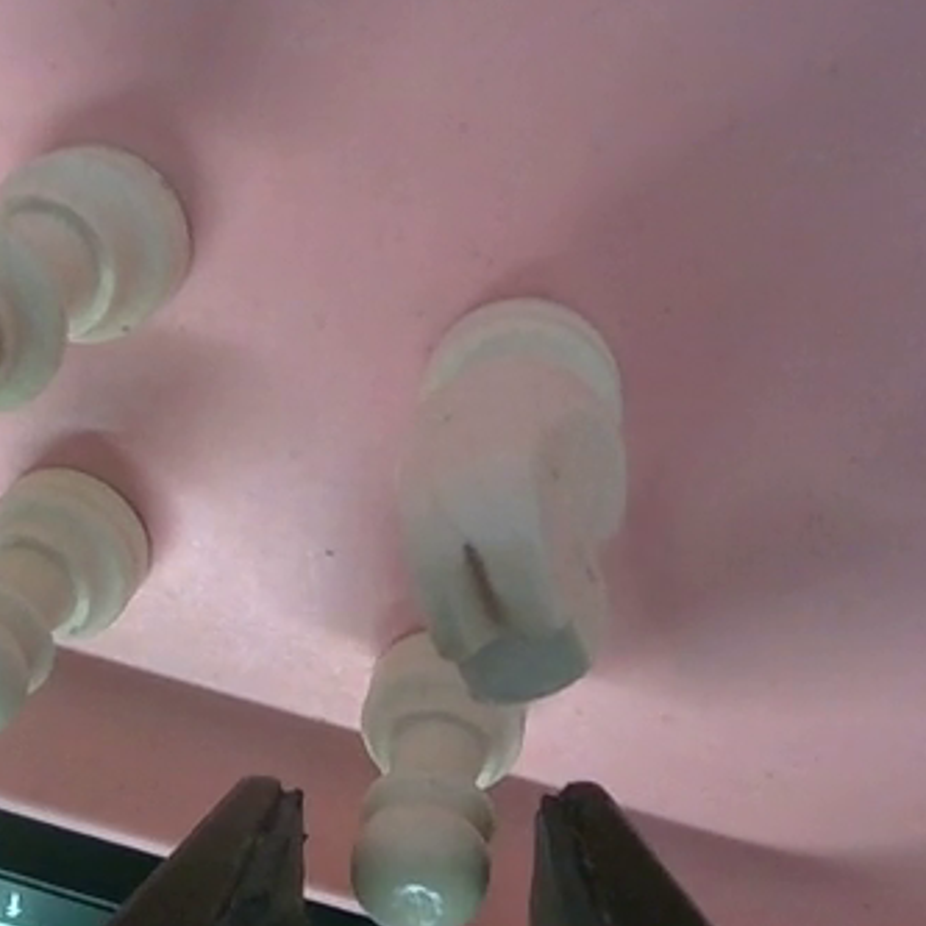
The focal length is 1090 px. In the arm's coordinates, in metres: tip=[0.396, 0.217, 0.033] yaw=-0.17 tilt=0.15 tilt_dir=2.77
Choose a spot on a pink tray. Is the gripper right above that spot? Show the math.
Pink tray: at (888, 101)
Going straight down, the gripper lands at: (427, 840)
Error right in the picture ≈ 0.032 m
Error up in the picture ≈ 0.060 m
Picture right, in the arm's axes = (cos(yaw), sin(yaw)) = (cos(-0.17), sin(-0.17)) = (0.986, -0.169)
Picture up, in the arm's axes = (-sin(yaw), cos(yaw)) = (0.169, 0.986)
Move = error right × picture right + error up × picture up = 0.032 × (0.986, -0.169) + 0.060 × (0.169, 0.986) = (0.042, 0.054) m
Target = tip + move = (0.396, 0.217) + (0.042, 0.054) = (0.438, 0.271) m
Distance to move = √(0.042² + 0.054²) = 0.068 m
Lined up (within 0.02 m)? 0.068 ≥ 0.02, so no
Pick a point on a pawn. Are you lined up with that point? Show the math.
Pawn: at (59, 540)
Going straight down, the gripper lands at: (427, 840)
Error right in the picture ≈ -0.035 m
Error up in the picture ≈ 0.021 m
Picture right, in the arm's axes = (cos(yaw), sin(yaw)) = (cos(-0.17), sin(-0.17)) = (0.986, -0.169)
Picture up, in the arm's axes = (-sin(yaw), cos(yaw)) = (0.169, 0.986)
Move = error right × picture right + error up × picture up = -0.035 × (0.986, -0.169) + 0.021 × (0.169, 0.986) = (-0.031, 0.027) m
Target = tip + move = (0.396, 0.217) + (-0.031, 0.027) = (0.365, 0.244) m
Distance to move = √((-0.031)² + 0.027²) = 0.041 m
Lined up (within 0.02 m)? 0.041 ≥ 0.02, so no
